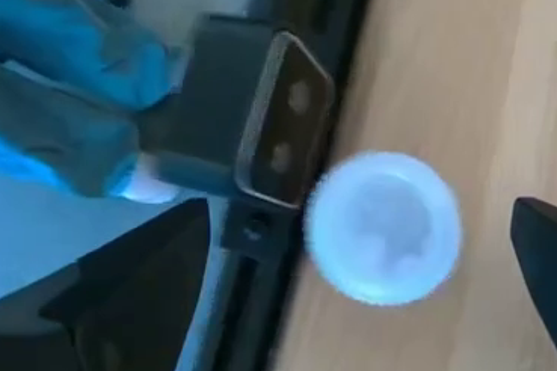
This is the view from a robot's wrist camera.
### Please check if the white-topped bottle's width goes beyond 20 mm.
Yes.

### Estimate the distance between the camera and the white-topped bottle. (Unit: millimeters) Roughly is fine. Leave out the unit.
102

